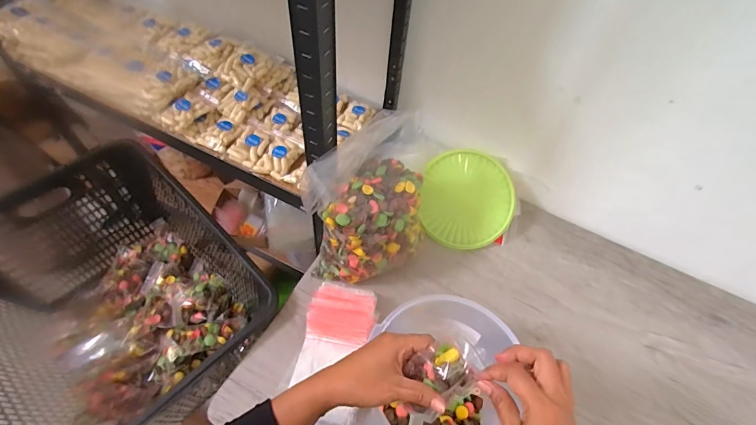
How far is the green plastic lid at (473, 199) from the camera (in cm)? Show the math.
Edges: (467, 149), (467, 250)
True size ≈ 21.6 cm
Apparent size = 250 - 149 = 101 px
Focal length ≈ 390 px
Distance from the camera = focal length · true size / apparent size = 390 · 21.6 / 101 = 83.4 cm
